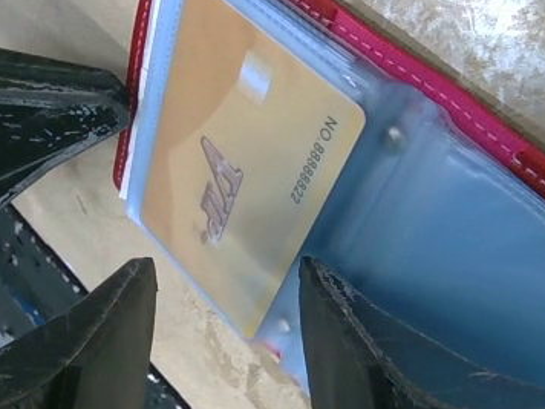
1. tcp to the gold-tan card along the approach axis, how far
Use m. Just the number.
0.017
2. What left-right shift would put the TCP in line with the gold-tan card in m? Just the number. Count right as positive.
+0.007
